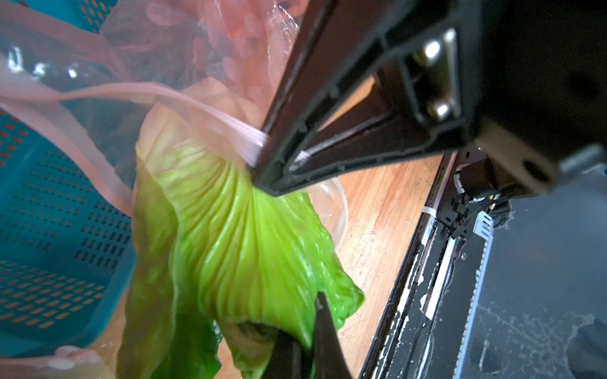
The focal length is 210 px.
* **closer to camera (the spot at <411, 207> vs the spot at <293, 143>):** the spot at <293, 143>
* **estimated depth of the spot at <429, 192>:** 15.9in
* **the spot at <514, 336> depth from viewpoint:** 14.2in
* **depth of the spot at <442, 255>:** 14.7in
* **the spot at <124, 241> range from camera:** 11.2in
